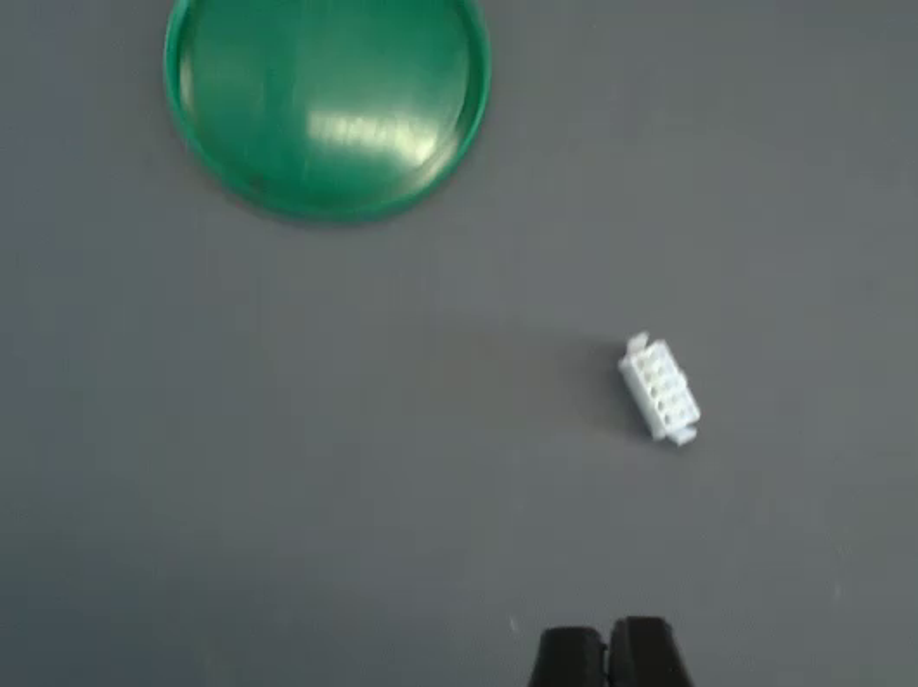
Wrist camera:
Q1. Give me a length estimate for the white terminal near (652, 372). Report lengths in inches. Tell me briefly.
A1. Around 1.3 inches, longest side.

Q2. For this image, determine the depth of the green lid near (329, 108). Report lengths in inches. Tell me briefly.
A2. Roughly 11.6 inches from the viewpoint.

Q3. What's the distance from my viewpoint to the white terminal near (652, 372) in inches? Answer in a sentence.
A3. I'd say 11.1 inches.

